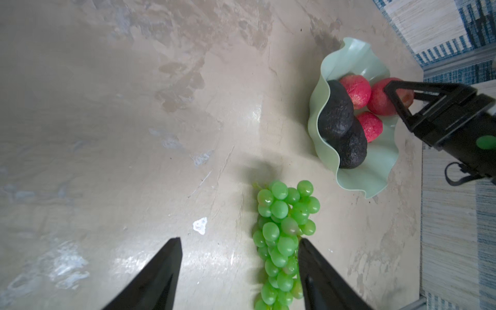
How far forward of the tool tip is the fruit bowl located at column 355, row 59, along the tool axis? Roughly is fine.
26 centimeters
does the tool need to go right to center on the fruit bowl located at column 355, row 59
Yes
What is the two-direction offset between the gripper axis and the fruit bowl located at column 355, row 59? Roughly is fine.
20 centimeters to the right and 8 centimeters up
